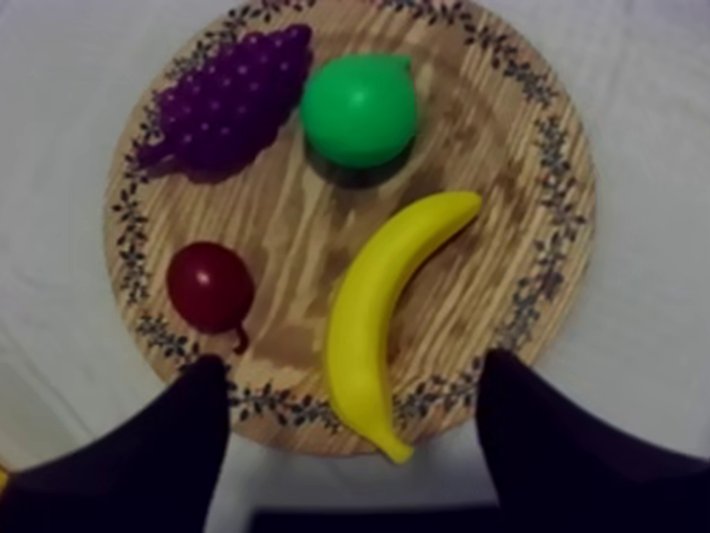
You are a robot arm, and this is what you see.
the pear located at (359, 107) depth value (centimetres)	30.2
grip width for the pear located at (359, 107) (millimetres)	69
